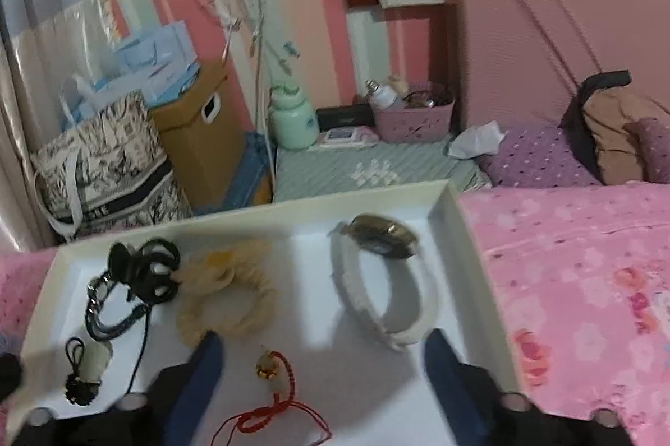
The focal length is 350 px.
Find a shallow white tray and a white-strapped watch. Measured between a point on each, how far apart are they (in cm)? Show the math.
Shallow white tray: pixel (477, 265), depth ≈ 17.6 cm
White-strapped watch: pixel (384, 234), depth ≈ 18.9 cm
Gap in the image plane ≈ 5.3 cm
Depth gap = 18.9 - 17.6 = 1.3 cm
Total distance = √(gap in the image plane² + depth gap²) = √(5.3² + 1.3²) = 5.5 cm
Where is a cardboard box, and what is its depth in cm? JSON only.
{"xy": [202, 125], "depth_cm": 65.2}
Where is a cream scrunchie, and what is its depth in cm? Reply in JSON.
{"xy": [258, 298], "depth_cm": 20.9}
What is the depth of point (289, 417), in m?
0.168
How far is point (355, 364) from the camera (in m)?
0.182
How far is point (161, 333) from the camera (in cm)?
21.3
